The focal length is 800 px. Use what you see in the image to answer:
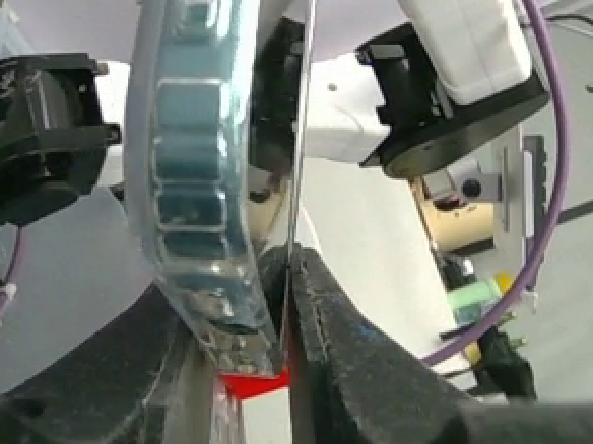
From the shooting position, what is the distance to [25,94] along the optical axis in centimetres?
43.3

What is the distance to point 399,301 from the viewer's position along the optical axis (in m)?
2.731

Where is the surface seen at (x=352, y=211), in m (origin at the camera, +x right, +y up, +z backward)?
(0.205, 0.041, -2.976)

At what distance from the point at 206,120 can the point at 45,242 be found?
620 millimetres

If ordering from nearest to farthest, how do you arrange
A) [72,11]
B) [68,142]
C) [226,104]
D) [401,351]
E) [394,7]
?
[226,104], [401,351], [68,142], [72,11], [394,7]

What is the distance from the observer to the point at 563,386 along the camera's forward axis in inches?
104.06

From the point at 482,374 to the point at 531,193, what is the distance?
183.8cm

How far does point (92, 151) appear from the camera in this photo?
0.444m

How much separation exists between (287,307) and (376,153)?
44.3cm

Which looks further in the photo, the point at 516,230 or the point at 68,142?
the point at 516,230

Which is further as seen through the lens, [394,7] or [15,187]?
[394,7]

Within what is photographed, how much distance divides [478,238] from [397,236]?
0.319m

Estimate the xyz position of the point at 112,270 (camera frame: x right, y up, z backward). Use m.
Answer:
(-0.177, -0.046, -0.764)

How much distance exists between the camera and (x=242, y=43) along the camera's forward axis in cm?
7.3

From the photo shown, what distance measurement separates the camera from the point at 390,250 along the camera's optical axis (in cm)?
285.2

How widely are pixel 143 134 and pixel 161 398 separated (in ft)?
0.083

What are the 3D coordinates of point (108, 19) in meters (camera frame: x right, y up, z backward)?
(-0.184, 0.198, -0.758)

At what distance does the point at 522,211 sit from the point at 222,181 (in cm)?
73.2

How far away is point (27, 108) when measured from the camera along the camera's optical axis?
430 millimetres

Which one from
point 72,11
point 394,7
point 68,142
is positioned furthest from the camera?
point 394,7

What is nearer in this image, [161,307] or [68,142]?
[161,307]

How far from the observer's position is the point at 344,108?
0.528m

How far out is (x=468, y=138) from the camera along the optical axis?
1.815 feet
